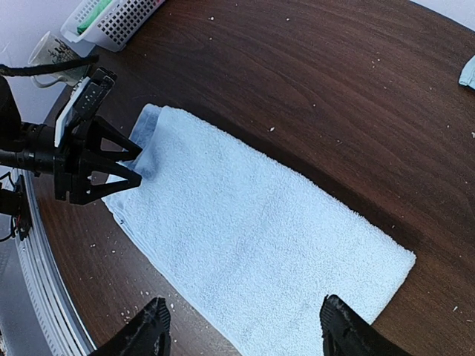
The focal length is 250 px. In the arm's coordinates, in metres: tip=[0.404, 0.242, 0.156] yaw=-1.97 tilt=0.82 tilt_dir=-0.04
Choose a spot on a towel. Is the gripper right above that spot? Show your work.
Towel: pixel (248, 239)
Going straight down, the gripper lands at: (297, 283)
Gap right in the picture ≈ -0.046 m
Gap up in the picture ≈ 0.043 m
Picture right, in the arm's axes = (cos(yaw), sin(yaw)) = (cos(-1.97), sin(-1.97)) = (-0.389, -0.921)
Picture up, in the arm's axes = (-sin(yaw), cos(yaw)) = (0.921, -0.389)
Move = gap right * picture right + gap up * picture up = -0.046 * (-0.389, -0.921) + 0.043 * (0.921, -0.389) = (0.057, 0.026) m
Target = tip + move = (0.404, 0.242) + (0.057, 0.026) = (0.461, 0.268) m
Distance to move = sqrt(0.057^2 + 0.026^2) = 0.063 m
Lined up (within 0.02 m)? 0.063 >= 0.02, so no
